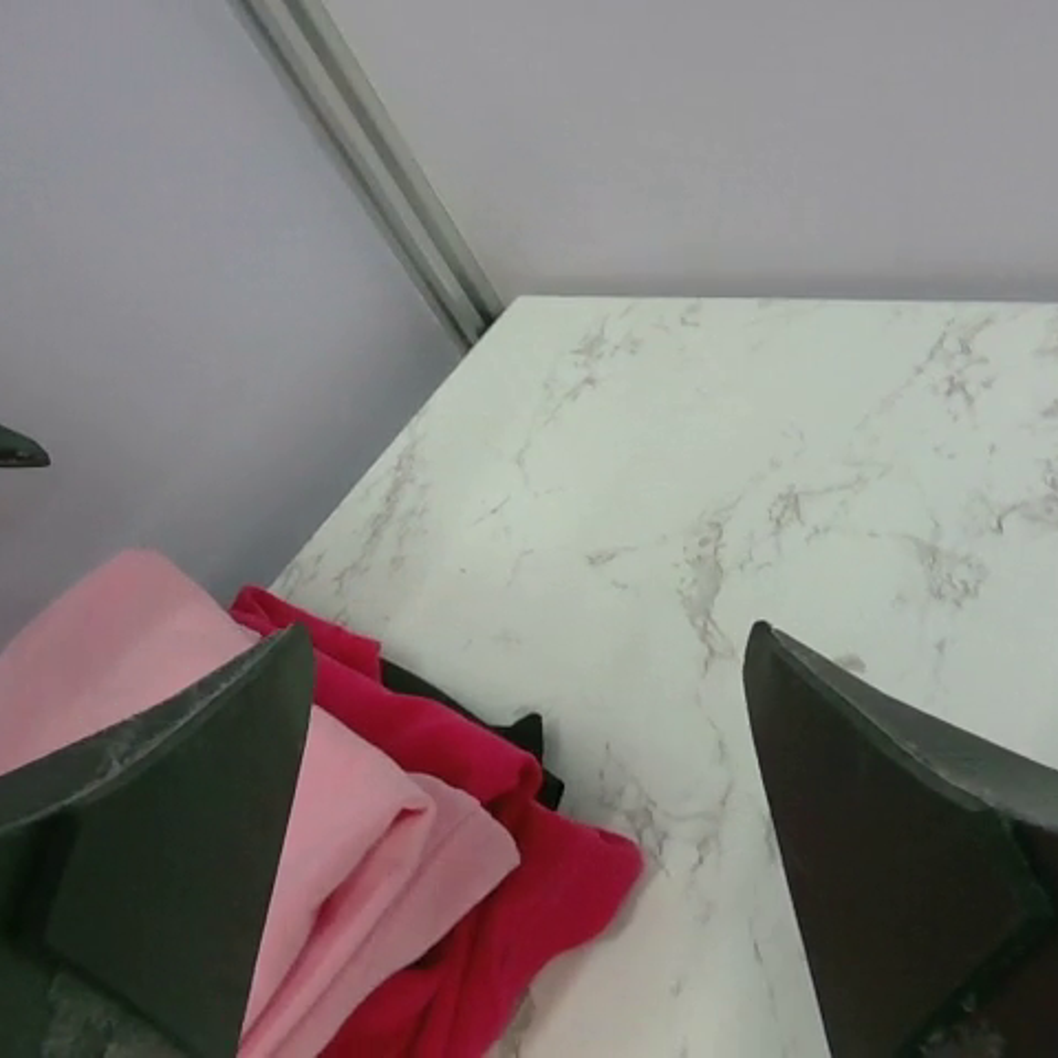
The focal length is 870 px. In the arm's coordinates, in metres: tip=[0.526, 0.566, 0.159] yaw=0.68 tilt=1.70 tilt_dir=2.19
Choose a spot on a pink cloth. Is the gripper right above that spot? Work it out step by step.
Pink cloth: pixel (393, 854)
Going straight down, the gripper lands at: (741, 944)
Gap right in the picture ≈ -0.062 m
Gap up in the picture ≈ 0.003 m
Picture right, in the arm's axes = (cos(yaw), sin(yaw)) = (cos(0.68), sin(0.68)) = (0.778, 0.629)
Picture up, in the arm's axes = (-sin(yaw), cos(yaw)) = (-0.629, 0.778)
Move = gap right * picture right + gap up * picture up = -0.062 * (0.778, 0.629) + 0.003 * (-0.629, 0.778) = (-0.050, -0.037) m
New position = tip + move = (0.526, 0.566) + (-0.050, -0.037) = (0.476, 0.529) m
Distance to move = sqrt((-0.050)^2 + (-0.037)^2) = 0.062 m
Lined up (within 0.02 m)? 0.062 >= 0.02, so no
